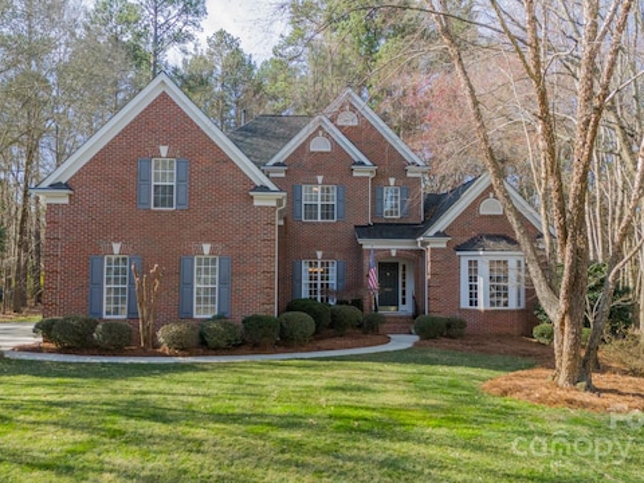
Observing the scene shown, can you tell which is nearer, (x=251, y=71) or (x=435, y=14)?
(x=435, y=14)

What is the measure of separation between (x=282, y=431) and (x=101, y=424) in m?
2.30

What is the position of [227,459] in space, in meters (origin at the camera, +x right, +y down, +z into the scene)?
(-1.01, 2.33, 5.68)

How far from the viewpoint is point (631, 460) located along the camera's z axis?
5.96 metres

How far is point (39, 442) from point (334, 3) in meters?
7.85

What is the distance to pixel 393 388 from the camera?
29.7 feet

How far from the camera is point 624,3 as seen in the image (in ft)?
24.6

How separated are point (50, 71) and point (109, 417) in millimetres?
23663

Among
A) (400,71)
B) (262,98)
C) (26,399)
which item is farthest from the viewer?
(262,98)

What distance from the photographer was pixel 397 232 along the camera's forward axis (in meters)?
20.3

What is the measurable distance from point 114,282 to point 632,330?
57.2 ft

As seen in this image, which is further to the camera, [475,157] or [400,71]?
[475,157]

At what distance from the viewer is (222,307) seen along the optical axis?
48.8 feet

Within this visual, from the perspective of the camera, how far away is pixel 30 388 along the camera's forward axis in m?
8.60

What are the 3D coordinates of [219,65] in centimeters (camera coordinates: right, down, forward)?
(-703, -1209, 3637)

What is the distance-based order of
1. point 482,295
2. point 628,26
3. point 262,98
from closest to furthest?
point 628,26, point 482,295, point 262,98

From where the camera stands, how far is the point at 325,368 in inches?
436

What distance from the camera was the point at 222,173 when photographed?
15.0 meters

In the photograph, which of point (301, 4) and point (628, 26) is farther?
point (628, 26)

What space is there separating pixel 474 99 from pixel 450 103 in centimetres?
876

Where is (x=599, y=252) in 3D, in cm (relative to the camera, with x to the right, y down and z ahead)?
(1064, 44, 2044)

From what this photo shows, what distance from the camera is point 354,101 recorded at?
22.0 meters

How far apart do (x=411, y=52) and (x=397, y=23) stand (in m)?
0.77
